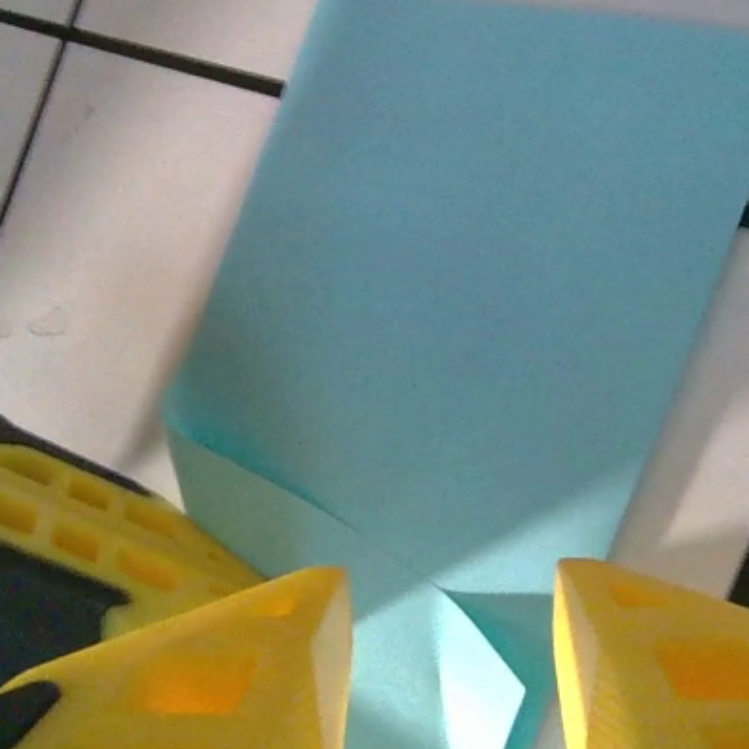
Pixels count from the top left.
* **wrist cam up-down from the gripper axis to the paper seen at x=473, y=262 (cm):** up by 2
* **jaw tips to the paper seen at x=473, y=262 forward along the tool axis (cm):** 6
